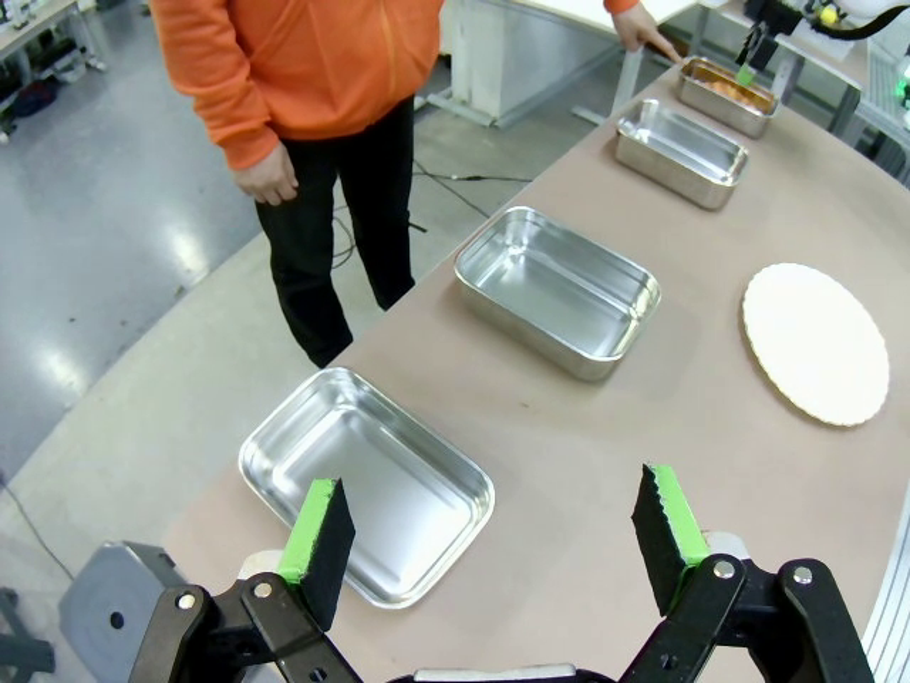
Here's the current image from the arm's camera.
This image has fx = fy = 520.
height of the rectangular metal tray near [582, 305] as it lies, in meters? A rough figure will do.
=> 0.05
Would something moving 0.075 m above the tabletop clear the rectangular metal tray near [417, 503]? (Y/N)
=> Y.
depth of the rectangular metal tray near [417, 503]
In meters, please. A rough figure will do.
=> 0.42
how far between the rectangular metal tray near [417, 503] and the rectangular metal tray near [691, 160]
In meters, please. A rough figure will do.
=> 0.62
